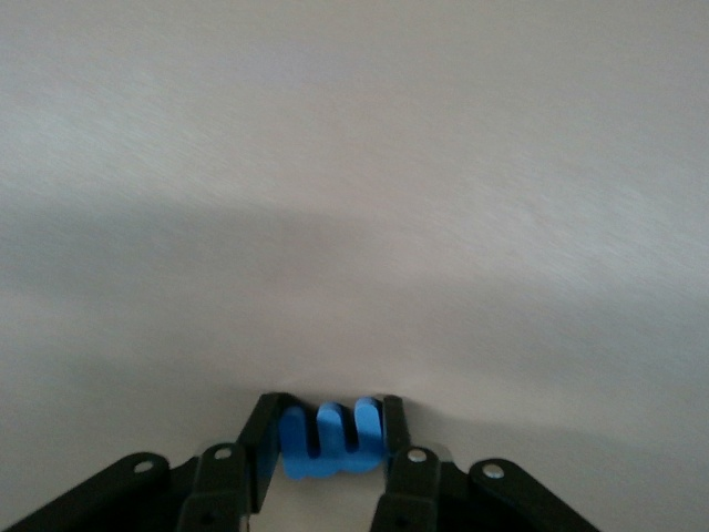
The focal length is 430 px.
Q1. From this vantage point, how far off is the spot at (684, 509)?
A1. The range from the camera to the spot at (684, 509) is 0.156 m.

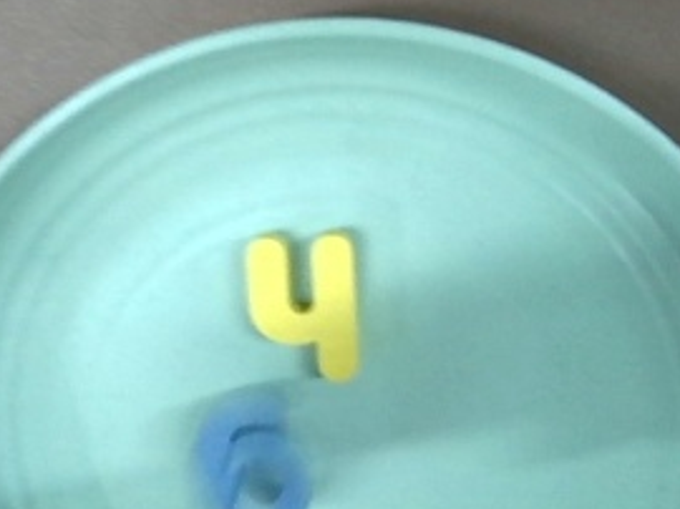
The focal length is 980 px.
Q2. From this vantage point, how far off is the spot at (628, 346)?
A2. The range from the camera to the spot at (628, 346) is 0.223 m.

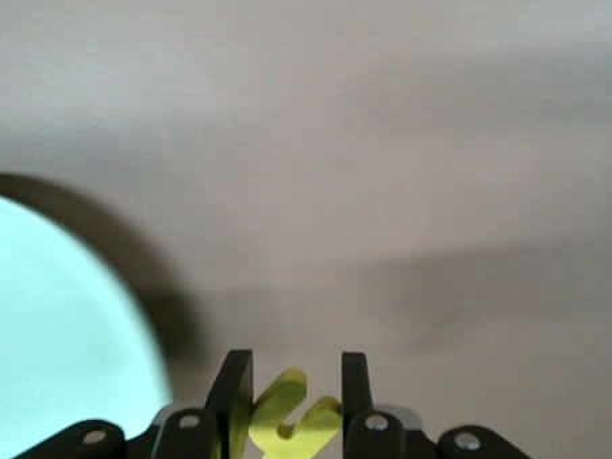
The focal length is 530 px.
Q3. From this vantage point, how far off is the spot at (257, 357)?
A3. The range from the camera to the spot at (257, 357) is 0.256 m.

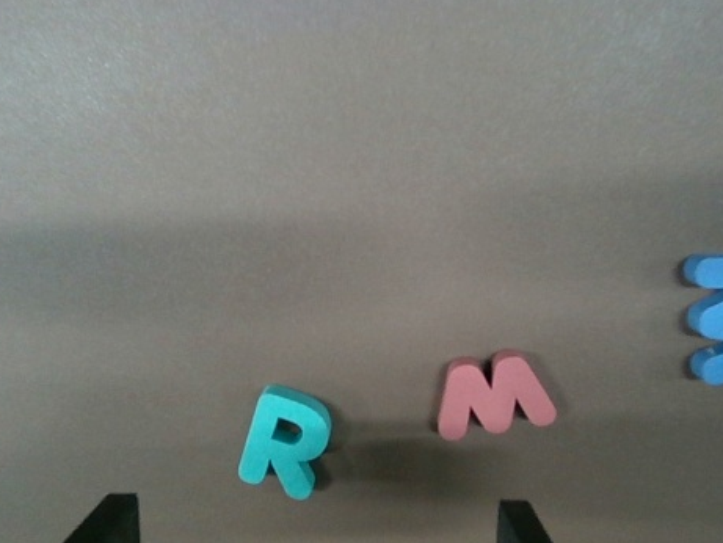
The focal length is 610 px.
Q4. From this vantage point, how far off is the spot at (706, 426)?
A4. The range from the camera to the spot at (706, 426) is 0.187 m.

